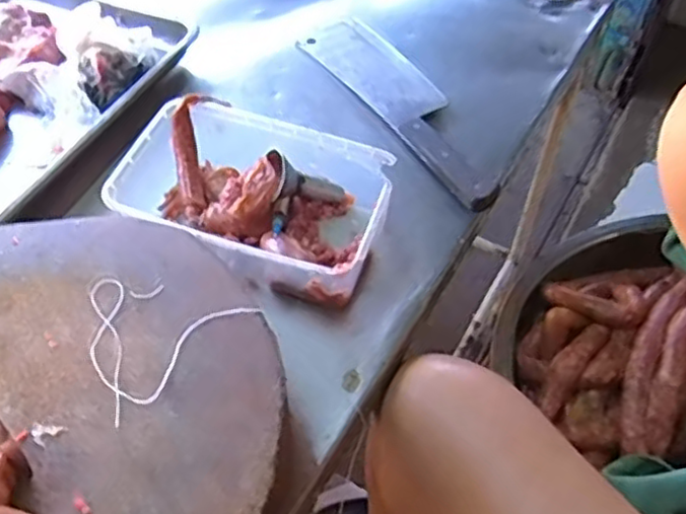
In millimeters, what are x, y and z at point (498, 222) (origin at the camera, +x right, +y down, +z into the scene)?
(269, -61, 1245)

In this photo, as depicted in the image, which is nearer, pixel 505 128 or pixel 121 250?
pixel 121 250

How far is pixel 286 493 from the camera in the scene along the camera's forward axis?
51.8 cm

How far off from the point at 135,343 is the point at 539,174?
0.845 m

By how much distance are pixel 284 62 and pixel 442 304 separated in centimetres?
71.6

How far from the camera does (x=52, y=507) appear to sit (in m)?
0.417

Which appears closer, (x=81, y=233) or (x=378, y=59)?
(x=81, y=233)

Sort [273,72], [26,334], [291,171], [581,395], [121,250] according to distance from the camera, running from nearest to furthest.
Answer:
[26,334], [121,250], [291,171], [581,395], [273,72]

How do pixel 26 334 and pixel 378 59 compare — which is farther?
pixel 378 59

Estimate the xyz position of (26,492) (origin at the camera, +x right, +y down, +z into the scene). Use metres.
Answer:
(-0.203, 0.152, 0.423)

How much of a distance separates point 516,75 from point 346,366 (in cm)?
45.7

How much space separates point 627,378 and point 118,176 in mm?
552

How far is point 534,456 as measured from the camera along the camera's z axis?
545 millimetres

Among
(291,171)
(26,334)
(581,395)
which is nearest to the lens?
(26,334)

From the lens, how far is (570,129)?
175.9cm

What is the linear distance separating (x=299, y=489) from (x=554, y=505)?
7.26 inches

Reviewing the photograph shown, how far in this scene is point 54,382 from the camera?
0.475 m

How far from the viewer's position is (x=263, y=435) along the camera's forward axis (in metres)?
0.451

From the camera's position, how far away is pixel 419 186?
2.375 ft

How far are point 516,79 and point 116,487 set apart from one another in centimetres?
66.0

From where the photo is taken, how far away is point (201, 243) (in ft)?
1.864

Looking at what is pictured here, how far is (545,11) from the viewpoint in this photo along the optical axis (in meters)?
0.917

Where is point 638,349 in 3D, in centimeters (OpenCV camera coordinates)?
(30.2, 9.5, 74.9)
